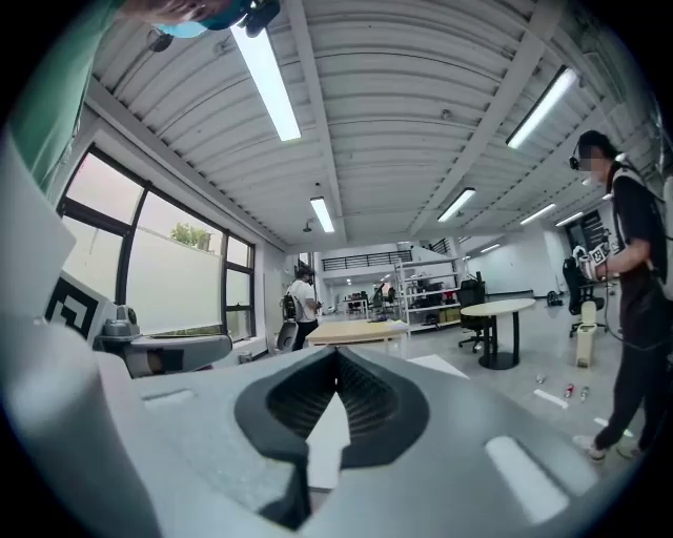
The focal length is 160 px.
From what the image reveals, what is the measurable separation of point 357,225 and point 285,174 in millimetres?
2222

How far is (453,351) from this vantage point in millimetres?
2054

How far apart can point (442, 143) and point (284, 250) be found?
14.411 ft

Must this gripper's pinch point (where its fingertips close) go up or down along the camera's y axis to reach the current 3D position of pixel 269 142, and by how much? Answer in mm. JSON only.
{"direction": "up", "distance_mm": 1480}

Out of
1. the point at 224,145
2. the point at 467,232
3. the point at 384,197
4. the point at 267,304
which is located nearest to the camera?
the point at 224,145

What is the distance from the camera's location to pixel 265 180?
2.020 meters

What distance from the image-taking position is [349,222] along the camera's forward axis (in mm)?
3647

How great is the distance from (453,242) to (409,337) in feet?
9.694

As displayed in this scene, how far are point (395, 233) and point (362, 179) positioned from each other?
2.457 meters

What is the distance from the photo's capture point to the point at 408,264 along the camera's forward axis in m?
3.818

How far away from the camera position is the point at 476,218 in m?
3.372

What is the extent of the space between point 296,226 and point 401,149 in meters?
2.704

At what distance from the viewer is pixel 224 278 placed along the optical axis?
8.202 feet

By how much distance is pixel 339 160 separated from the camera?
1856mm

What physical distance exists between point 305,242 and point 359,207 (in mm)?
2178

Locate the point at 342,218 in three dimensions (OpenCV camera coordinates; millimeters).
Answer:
(54, -969, 3006)

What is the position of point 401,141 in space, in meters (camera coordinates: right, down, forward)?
(0.759, -1.558, 1.567)

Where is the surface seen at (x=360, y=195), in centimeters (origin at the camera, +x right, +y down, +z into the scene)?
(37.2, -129.4, 269.5)

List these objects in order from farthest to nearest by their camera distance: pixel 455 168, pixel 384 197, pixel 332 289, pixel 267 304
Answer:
1. pixel 332 289
2. pixel 267 304
3. pixel 384 197
4. pixel 455 168

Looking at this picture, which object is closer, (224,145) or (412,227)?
(224,145)

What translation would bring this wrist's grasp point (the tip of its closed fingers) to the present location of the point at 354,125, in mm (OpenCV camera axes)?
(173, -1595, 1260)

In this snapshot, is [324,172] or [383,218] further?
[383,218]

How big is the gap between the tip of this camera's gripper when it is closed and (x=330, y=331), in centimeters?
169.8

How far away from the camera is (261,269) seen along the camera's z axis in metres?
3.389

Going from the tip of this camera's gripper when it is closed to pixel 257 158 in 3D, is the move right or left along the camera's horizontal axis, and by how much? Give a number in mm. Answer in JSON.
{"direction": "left", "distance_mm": 1026}

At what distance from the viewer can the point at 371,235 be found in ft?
14.477

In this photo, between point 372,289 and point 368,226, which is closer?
point 368,226
